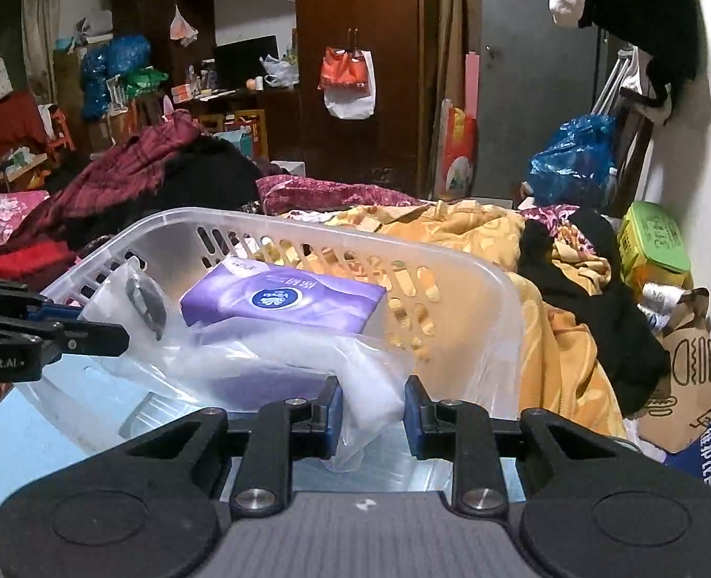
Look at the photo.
In this image, the surface at (x=510, y=175) is behind the surface at (x=263, y=184) by roughly 107 cm.
The image puts the surface at (x=471, y=264) at a depth of 22 cm.
Comparing the surface at (x=205, y=7) and the surface at (x=326, y=16), the more distant object is the surface at (x=205, y=7).
